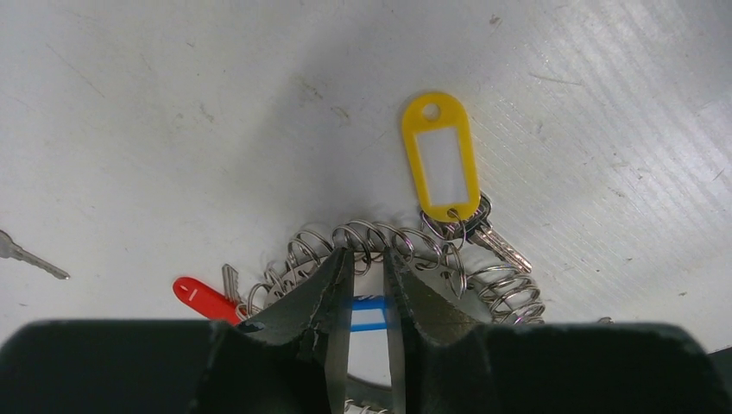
If the arm drove the camera straight at either of the bare silver key located at (22, 254) or the yellow tag located at (435, 125) at the same speed, which would leave more time to stop before impact?
Answer:
the bare silver key
If a photographer sorted just the yellow tag located at (435, 125) and the bare silver key located at (22, 254) into near and far layers, would the yellow tag located at (435, 125) go in the background or the foreground?
Answer:
the foreground
Tracing a straight line with your finger from the bare silver key located at (22, 254) toward the yellow tag located at (435, 125), do you move right or left?
Answer:
right
If the arm adds an item to the right end of the row formed by the yellow tag located at (435, 125) and the bare silver key located at (22, 254), which one does it go next to, the bare silver key located at (22, 254) or the yellow tag located at (435, 125)?
Answer:
the yellow tag
